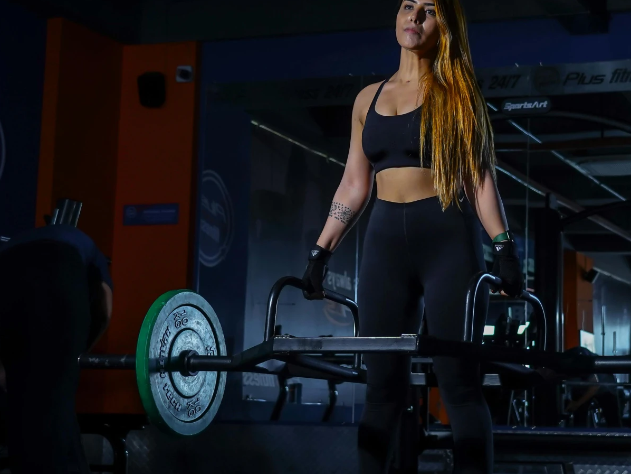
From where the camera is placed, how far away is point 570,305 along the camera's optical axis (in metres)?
8.13

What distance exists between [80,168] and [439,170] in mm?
5300

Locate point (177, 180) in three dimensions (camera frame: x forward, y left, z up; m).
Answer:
(8.10, 0.92, 0.37)

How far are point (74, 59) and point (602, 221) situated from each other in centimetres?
378

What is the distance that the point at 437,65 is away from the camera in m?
3.15

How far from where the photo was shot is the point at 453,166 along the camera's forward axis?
119 inches

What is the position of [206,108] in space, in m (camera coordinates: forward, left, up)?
(8.18, 0.73, 0.87)

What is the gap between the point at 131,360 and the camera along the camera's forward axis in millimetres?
3904

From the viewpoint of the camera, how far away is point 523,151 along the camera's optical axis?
7984 millimetres

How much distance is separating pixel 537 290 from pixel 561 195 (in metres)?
0.92

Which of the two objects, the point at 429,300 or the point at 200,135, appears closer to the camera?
the point at 429,300

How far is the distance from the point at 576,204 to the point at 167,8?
315cm

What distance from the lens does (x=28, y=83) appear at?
779cm

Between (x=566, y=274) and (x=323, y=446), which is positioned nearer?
(x=323, y=446)

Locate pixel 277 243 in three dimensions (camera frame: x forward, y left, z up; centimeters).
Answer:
(854, 26, -4)

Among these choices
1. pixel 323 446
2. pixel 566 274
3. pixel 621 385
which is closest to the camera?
pixel 621 385

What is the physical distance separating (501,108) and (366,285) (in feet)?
15.4

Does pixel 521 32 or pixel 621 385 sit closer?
pixel 621 385

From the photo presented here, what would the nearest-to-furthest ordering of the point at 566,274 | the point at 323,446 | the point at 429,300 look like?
the point at 429,300, the point at 323,446, the point at 566,274

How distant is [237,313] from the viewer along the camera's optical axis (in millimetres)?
8112

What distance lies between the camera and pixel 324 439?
22.9 ft

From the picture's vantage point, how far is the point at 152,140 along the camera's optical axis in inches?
324

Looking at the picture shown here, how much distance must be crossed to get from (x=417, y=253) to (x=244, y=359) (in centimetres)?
51
